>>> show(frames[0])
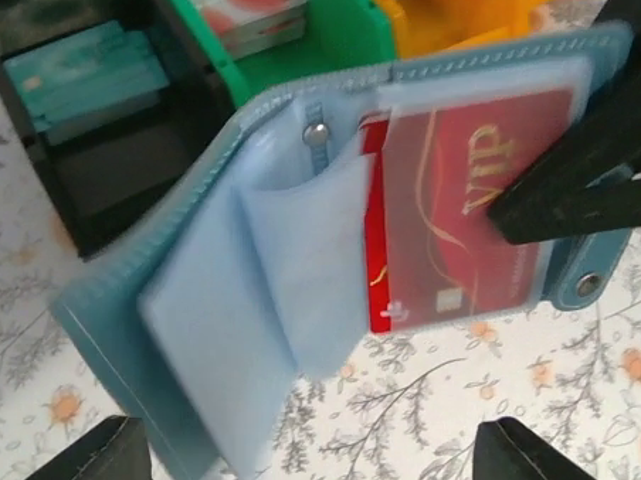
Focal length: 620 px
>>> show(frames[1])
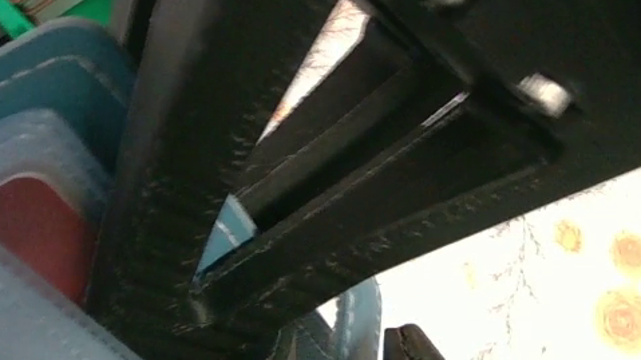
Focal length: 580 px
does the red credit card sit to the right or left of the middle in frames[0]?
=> Right.
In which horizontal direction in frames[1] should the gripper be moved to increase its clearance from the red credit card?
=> Right.
